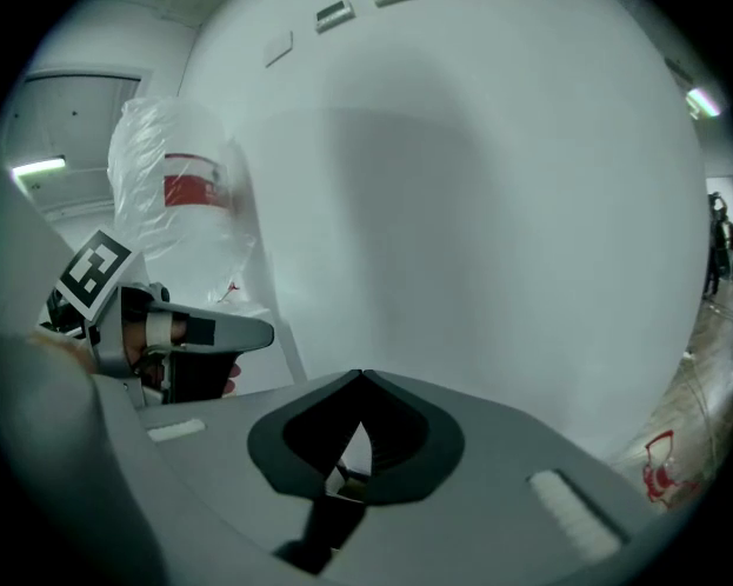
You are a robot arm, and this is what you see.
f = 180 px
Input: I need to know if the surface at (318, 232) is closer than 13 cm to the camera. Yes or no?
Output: No
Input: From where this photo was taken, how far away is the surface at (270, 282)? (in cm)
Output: Roughly 35.8 cm
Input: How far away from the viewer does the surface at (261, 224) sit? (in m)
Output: Roughly 0.324 m
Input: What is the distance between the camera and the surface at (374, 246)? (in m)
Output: Roughly 0.246 m
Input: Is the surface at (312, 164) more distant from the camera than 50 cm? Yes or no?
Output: No
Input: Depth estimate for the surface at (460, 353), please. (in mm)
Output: Roughly 242 mm
